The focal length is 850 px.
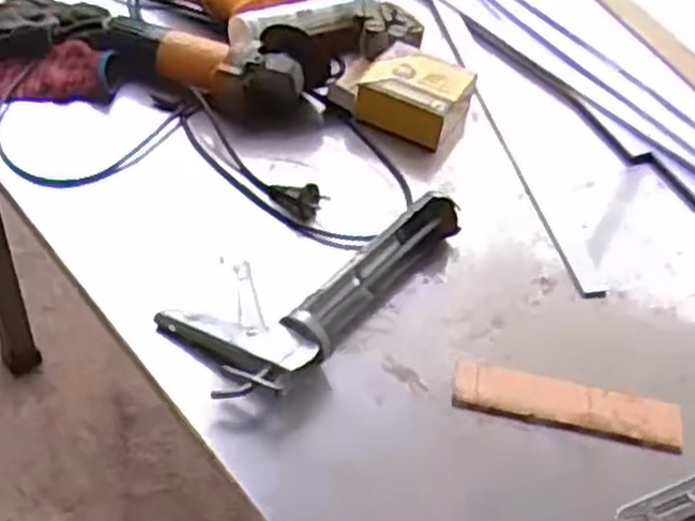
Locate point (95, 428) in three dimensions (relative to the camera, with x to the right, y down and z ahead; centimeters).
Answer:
(-46.1, 30.9, 153.3)

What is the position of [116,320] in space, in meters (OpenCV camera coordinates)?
(-0.211, 0.055, 0.763)

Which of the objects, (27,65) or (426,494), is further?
(27,65)

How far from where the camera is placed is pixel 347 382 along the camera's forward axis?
2.494ft

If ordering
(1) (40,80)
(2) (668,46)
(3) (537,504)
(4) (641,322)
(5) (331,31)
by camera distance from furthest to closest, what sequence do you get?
1. (2) (668,46)
2. (5) (331,31)
3. (1) (40,80)
4. (4) (641,322)
5. (3) (537,504)

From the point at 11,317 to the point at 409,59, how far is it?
889 mm

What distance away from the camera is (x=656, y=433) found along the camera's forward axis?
759mm

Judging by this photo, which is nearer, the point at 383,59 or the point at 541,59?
the point at 383,59

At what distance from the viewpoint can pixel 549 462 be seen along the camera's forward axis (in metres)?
0.72

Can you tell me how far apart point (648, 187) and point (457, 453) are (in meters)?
0.43

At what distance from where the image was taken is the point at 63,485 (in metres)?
1.45

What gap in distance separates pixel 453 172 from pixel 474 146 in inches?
2.13

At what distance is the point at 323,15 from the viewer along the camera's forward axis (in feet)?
3.45

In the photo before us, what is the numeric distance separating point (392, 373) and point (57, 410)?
98.1 centimetres

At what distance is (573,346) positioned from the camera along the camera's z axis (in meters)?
0.82

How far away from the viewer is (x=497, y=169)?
38.62 inches

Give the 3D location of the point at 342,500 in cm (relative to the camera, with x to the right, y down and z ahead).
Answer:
(-0.5, 19.9, 70.7)

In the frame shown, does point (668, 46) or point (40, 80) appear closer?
point (40, 80)

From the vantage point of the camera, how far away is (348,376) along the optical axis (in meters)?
0.76

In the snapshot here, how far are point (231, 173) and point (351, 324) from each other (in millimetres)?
236

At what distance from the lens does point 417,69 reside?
993 mm

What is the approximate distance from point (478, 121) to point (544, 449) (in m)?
0.44

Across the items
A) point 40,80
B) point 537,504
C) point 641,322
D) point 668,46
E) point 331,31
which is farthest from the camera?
point 668,46
